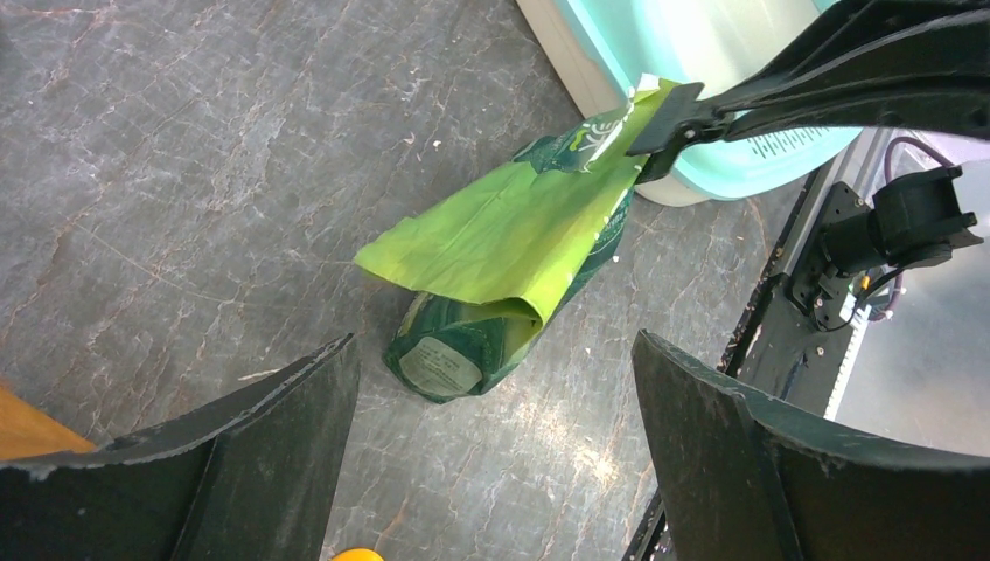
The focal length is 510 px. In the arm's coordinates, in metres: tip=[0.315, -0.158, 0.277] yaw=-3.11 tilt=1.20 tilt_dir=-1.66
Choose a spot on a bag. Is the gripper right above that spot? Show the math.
Bag: pixel (503, 250)
Where the gripper would land: (397, 402)
Error right in the image ≈ 0.029 m
Error up in the image ≈ 0.064 m
Image right, in the arm's axes = (cos(yaw), sin(yaw)) = (cos(-3.11), sin(-3.11)) = (-1.000, -0.032)
Image up, in the arm's axes = (-sin(yaw), cos(yaw)) = (0.032, -1.000)
Move = error right × image right + error up × image up = 0.029 × (-1.000, -0.032) + 0.064 × (0.032, -1.000) = (-0.027, -0.065) m
Goal = tip + move = (0.315, -0.158) + (-0.027, -0.065) = (0.288, -0.223) m
Distance to move = √((-0.027)² + (-0.065)²) = 0.070 m
Lined up (within 0.02 m)? 0.070 ≥ 0.02, so no
